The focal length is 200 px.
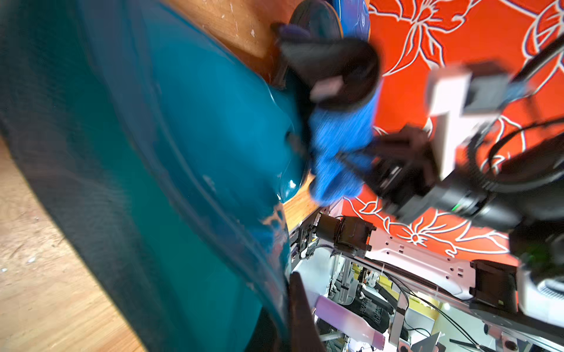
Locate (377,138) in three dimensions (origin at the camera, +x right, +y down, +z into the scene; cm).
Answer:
(10.6, -3.4, 22.9)

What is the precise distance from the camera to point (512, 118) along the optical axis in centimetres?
53.2

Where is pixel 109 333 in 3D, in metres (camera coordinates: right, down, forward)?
(-0.144, 0.125, 0.162)

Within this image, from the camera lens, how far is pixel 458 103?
162 millimetres

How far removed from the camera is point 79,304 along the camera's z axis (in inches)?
5.58

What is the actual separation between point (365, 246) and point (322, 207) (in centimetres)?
16.1

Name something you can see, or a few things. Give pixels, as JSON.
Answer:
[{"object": "boot wall", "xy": [167, 152]}]

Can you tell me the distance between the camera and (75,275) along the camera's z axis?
13.7 centimetres

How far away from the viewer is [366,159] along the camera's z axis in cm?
22.6

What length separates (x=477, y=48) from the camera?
546 millimetres

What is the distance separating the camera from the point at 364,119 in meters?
0.197

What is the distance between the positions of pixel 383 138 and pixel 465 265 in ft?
1.141

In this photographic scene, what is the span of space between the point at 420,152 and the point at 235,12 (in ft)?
0.769

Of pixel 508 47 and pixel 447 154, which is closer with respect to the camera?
pixel 447 154

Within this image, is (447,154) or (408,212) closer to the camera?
(447,154)

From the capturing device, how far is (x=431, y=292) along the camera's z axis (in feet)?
1.396

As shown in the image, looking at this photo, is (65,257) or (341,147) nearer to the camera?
(65,257)

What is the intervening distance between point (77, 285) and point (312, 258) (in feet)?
1.814
